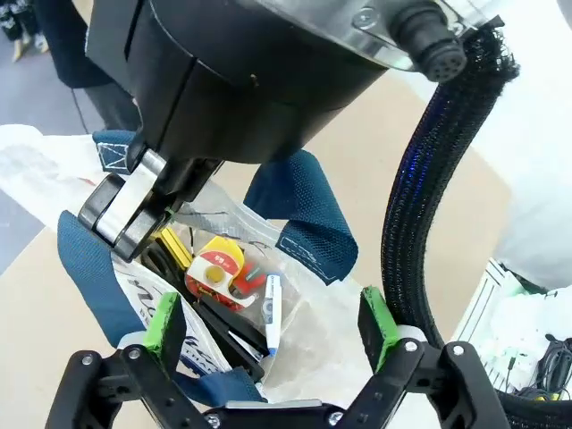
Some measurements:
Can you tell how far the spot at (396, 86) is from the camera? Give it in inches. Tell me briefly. Looks like 24.9 inches.
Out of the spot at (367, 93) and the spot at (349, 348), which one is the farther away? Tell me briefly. The spot at (367, 93) lies farther out.
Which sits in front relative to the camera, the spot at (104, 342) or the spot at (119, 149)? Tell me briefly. The spot at (119, 149) is the nearer one.
